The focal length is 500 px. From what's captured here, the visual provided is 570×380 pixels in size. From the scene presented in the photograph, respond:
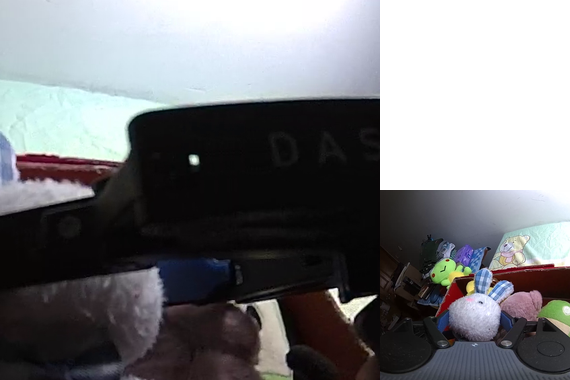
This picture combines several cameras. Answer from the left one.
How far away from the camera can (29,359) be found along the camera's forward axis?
0.383 feet

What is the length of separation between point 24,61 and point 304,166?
0.604 meters

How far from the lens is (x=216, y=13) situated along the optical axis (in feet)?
2.275

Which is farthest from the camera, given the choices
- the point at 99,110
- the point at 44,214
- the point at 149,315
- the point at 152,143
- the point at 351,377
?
the point at 99,110

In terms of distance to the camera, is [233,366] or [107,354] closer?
[107,354]

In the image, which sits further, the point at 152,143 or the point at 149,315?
the point at 149,315

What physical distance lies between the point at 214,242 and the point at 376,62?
0.903 metres

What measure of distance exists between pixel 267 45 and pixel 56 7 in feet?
1.094

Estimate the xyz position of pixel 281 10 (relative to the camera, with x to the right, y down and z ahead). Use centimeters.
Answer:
(14.7, -27.9, 73.5)

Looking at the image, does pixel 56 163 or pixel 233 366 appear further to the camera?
pixel 56 163

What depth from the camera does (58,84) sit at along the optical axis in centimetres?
65.6

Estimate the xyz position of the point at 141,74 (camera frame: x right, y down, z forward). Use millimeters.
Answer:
(-65, -165, 704)

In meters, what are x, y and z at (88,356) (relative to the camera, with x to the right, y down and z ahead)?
(-0.026, 0.043, 0.123)

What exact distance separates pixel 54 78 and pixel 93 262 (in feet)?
1.938

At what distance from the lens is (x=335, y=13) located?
0.779 meters

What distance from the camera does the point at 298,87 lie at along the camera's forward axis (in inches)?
33.19

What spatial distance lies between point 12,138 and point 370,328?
445 mm

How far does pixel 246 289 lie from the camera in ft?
0.572

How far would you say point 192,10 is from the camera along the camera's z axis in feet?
2.220

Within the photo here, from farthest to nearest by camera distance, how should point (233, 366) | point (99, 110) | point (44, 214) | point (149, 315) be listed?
point (99, 110), point (233, 366), point (149, 315), point (44, 214)

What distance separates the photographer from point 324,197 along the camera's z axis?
82mm

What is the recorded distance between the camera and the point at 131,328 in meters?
0.130
